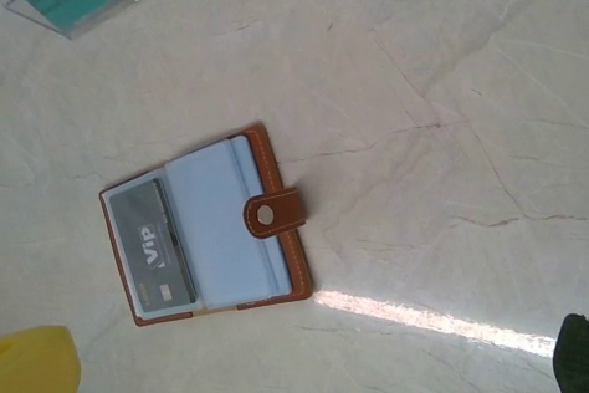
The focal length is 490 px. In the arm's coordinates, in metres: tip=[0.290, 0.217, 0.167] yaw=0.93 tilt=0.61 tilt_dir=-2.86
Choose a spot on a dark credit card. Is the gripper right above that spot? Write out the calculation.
Dark credit card: pixel (141, 213)
Where the gripper would land: (480, 206)
Error right in the picture ≈ -0.220 m
Error up in the picture ≈ -0.022 m
Picture right, in the arm's axes = (cos(yaw), sin(yaw)) = (cos(0.93), sin(0.93)) = (0.598, 0.802)
Picture up, in the arm's axes = (-sin(yaw), cos(yaw)) = (-0.802, 0.598)
Move = error right × picture right + error up × picture up = -0.220 × (0.598, 0.802) + (-0.022) × (-0.802, 0.598) = (-0.114, -0.190) m
Goal = tip + move = (0.290, 0.217) + (-0.114, -0.190) = (0.176, 0.027) m
Distance to move = √((-0.114)² + (-0.190)²) = 0.222 m
Lined up (within 0.02 m)? 0.222 ≥ 0.02, so no
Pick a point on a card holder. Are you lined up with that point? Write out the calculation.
Card holder: pixel (226, 207)
Where the gripper would land: (480, 206)
Error right in the picture ≈ -0.144 m
Error up in the picture ≈ -0.011 m
Picture right, in the arm's axes = (cos(yaw), sin(yaw)) = (cos(0.93), sin(0.93)) = (0.598, 0.802)
Picture up, in the arm's axes = (-sin(yaw), cos(yaw)) = (-0.802, 0.598)
Move = error right × picture right + error up × picture up = -0.144 × (0.598, 0.802) + (-0.011) × (-0.802, 0.598) = (-0.077, -0.122) m
Goal = tip + move = (0.290, 0.217) + (-0.077, -0.122) = (0.213, 0.095) m
Distance to move = √((-0.077)² + (-0.122)²) = 0.144 m
Lined up (within 0.02 m)? 0.144 ≥ 0.02, so no
